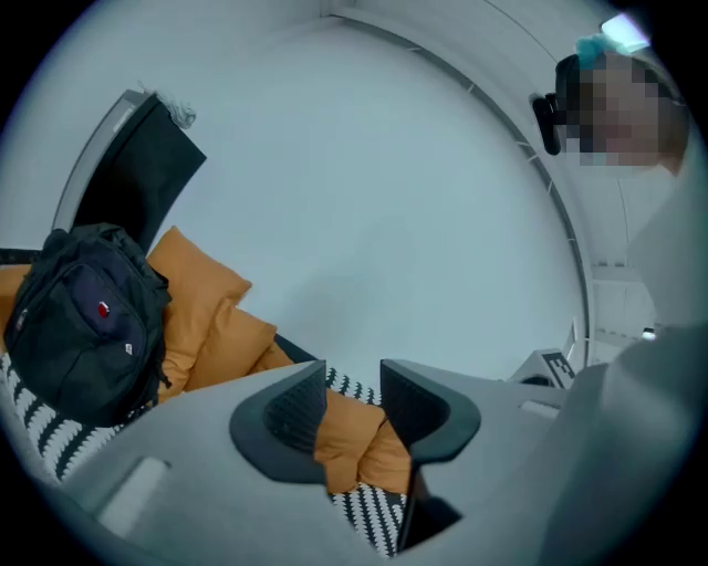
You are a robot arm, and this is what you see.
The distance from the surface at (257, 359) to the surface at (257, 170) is 75.5 cm.
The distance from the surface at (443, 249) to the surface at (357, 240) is 42.7 cm.
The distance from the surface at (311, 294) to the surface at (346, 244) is 24.8 cm.
